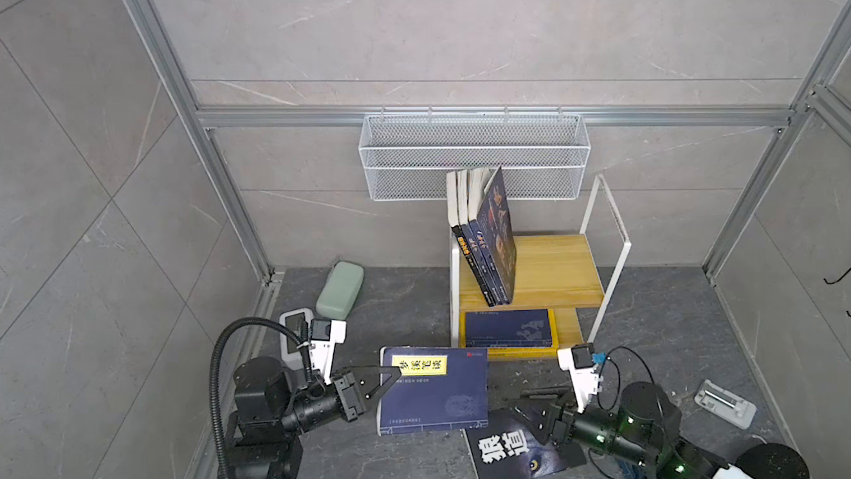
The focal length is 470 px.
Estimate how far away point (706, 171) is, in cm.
104.7
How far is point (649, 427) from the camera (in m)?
0.56
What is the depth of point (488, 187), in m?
0.79
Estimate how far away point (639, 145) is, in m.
1.02
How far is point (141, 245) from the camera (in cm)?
81.2
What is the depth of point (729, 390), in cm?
100.1
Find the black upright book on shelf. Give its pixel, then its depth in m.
(451, 187), 0.791 m
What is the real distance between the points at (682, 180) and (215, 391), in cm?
102.0
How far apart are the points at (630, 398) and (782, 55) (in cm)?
74.6
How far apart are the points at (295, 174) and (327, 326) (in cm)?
56.2
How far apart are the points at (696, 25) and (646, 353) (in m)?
0.65
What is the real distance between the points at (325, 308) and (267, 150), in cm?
36.7
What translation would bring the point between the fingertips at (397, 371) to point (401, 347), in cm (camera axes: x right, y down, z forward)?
0.6, -3.7, 0.0
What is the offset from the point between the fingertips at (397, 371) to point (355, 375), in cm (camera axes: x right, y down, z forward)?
-5.1, -0.1, -5.1
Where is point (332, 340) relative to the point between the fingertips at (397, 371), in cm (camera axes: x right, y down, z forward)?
-8.3, -5.1, -5.3
